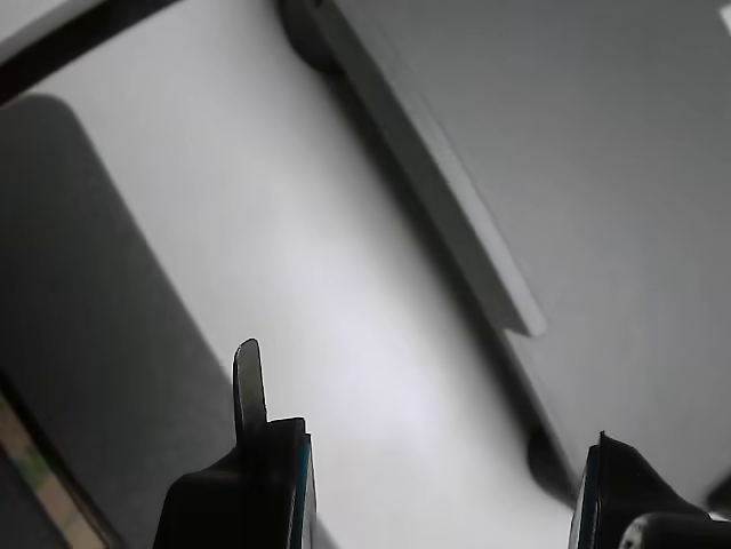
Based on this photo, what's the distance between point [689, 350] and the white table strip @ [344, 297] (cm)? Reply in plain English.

A straight line from point [689, 350] to the white table strip @ [344, 297] would be 12 cm long.

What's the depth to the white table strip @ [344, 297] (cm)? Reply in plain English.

Relative to the camera, the white table strip @ [344, 297] sits at a depth of 27 cm.

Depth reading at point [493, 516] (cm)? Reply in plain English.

Along the camera's viewing axis, point [493, 516] is 29 cm out.

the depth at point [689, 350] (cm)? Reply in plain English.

From the lens, point [689, 350] is about 25 cm away.

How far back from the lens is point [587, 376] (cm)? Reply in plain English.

Measured from the camera, point [587, 376] is 24 cm away.

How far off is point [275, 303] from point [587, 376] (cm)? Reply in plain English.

Point [587, 376] and point [275, 303] sit about 11 cm from each other.

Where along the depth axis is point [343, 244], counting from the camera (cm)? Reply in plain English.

Point [343, 244] sits 27 cm from the camera.

